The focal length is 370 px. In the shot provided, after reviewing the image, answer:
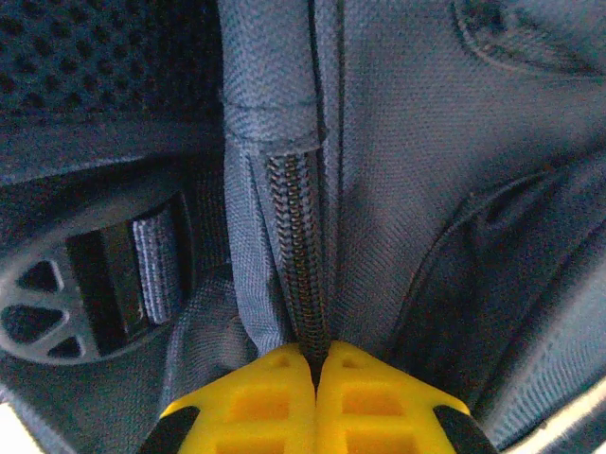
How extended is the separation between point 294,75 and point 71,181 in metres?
0.053

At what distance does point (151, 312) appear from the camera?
94mm

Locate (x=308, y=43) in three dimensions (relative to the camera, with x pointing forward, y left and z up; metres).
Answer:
(0.062, 0.000, 0.031)

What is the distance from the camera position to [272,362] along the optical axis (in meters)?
0.079

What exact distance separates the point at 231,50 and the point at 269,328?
0.061 m

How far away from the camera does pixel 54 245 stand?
77 millimetres

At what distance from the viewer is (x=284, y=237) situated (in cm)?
7.5

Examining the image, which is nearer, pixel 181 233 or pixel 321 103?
pixel 321 103

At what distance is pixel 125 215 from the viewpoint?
81mm

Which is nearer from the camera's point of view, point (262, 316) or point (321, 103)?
point (321, 103)

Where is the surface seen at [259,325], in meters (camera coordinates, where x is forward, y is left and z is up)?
(0.092, 0.012, -0.024)

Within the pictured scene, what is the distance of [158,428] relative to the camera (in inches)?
2.25

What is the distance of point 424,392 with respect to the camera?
0.066 metres

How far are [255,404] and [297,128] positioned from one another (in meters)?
0.052

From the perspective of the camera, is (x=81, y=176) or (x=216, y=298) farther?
(x=216, y=298)

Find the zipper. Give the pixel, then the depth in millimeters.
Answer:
(300, 274), 78 millimeters

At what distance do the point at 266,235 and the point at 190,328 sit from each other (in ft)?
0.161

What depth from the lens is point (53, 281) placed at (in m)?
0.081
